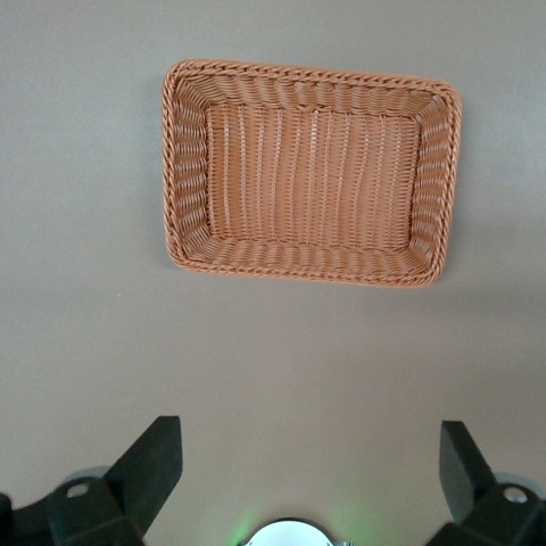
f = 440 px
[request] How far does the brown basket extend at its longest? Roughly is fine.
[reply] Estimated 34 cm.
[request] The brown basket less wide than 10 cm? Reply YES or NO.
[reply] NO
